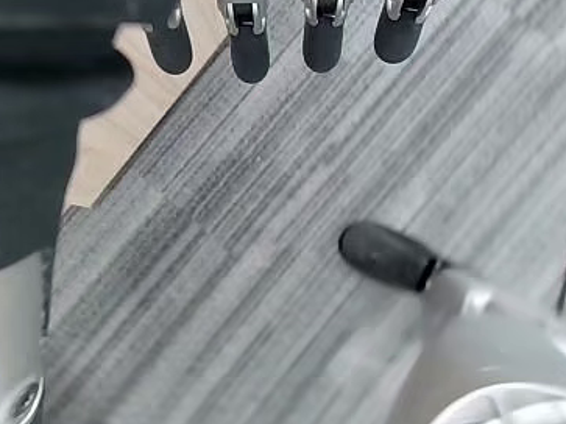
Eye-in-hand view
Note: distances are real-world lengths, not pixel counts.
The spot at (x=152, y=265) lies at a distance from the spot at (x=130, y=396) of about 0.157 m.
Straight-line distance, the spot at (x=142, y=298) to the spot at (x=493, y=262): 0.422 m.
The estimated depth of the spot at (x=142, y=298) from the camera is 0.595 m.
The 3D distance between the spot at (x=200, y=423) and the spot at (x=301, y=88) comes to 0.422 m.
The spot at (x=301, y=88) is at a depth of 0.608 m.
